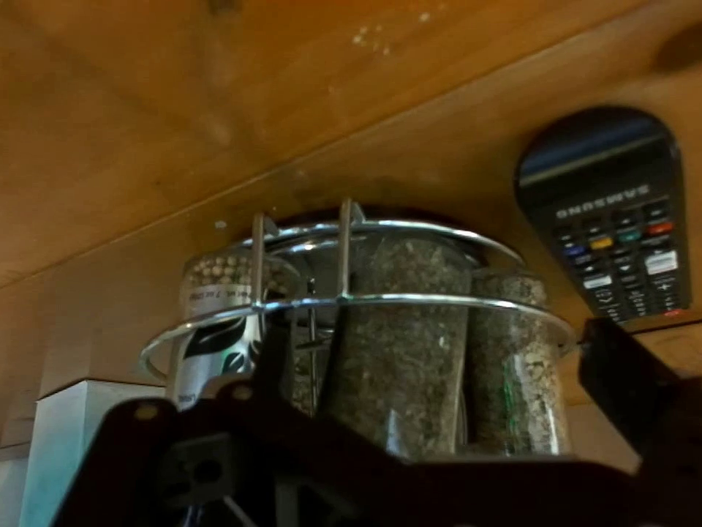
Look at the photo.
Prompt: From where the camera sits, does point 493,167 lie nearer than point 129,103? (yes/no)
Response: no

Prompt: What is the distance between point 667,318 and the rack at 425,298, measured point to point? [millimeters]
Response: 259

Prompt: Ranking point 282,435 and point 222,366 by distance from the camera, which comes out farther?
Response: point 222,366

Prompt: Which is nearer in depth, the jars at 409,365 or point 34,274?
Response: jars at 409,365

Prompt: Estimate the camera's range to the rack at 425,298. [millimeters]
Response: 162

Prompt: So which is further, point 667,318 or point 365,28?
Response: point 667,318

